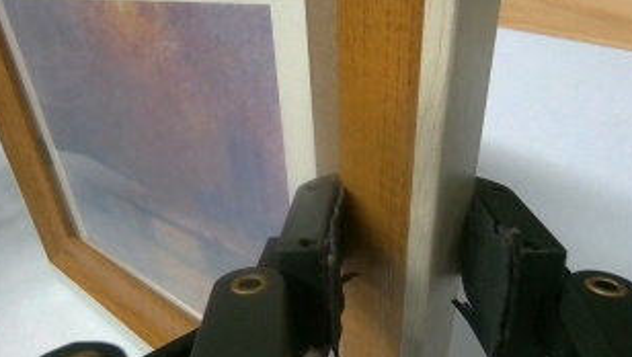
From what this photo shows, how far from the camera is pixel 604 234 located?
7.46 inches

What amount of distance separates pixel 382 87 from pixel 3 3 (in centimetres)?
20.0

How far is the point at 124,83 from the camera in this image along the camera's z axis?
0.580ft

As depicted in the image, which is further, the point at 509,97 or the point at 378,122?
the point at 509,97

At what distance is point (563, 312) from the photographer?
0.212ft

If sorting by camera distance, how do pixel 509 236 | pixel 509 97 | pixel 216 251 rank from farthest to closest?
1. pixel 509 97
2. pixel 216 251
3. pixel 509 236

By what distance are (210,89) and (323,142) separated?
52mm

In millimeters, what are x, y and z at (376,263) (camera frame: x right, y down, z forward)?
(12, 17, 89)

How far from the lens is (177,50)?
14.3 cm

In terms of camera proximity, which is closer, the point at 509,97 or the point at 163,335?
the point at 163,335

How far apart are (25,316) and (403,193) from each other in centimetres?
27.9

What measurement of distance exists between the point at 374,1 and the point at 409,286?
52 mm

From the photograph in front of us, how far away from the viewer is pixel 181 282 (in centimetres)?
20.9

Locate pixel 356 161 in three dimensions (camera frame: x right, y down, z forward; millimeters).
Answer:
(8, -3, 87)

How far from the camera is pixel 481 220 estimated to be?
8.5 cm

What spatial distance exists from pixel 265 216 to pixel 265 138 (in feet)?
0.10

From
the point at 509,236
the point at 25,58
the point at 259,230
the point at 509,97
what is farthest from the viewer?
the point at 509,97

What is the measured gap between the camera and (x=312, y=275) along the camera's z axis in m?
0.07

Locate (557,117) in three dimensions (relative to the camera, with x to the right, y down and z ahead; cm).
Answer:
(13.8, -3.5, 24.4)

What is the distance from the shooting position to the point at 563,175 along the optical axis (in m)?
0.22

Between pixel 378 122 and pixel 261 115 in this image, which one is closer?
pixel 378 122

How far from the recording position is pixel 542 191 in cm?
21.5

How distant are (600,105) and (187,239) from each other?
0.23 metres
